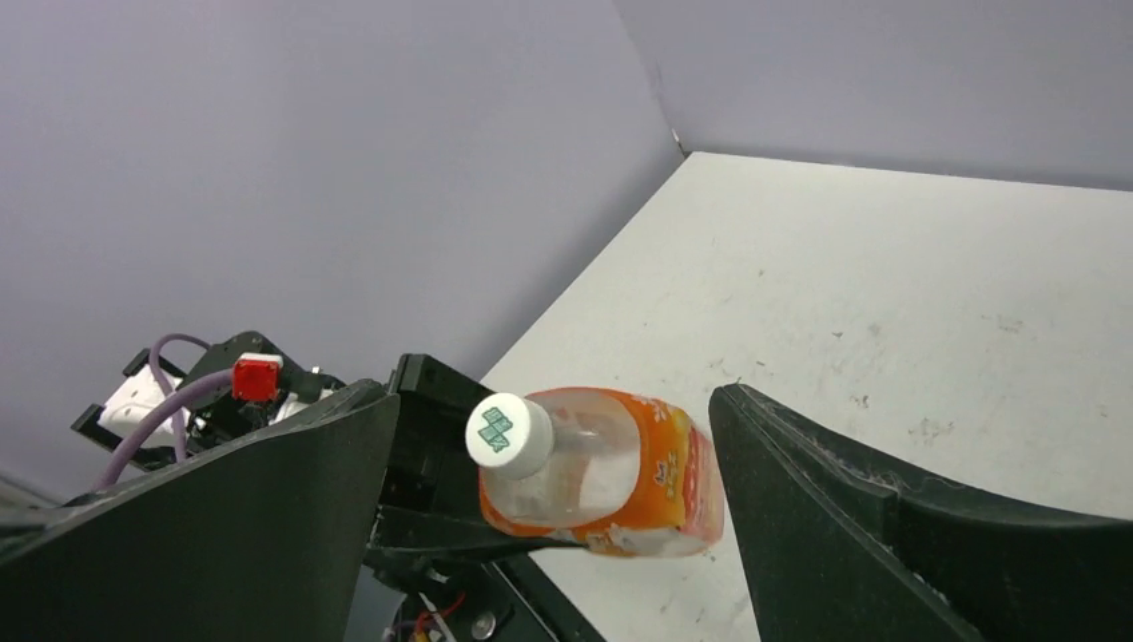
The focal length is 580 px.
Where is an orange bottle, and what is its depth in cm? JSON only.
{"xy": [596, 455], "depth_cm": 23.5}
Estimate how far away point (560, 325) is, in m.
0.93
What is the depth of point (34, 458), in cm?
65.5
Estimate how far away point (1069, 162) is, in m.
0.63
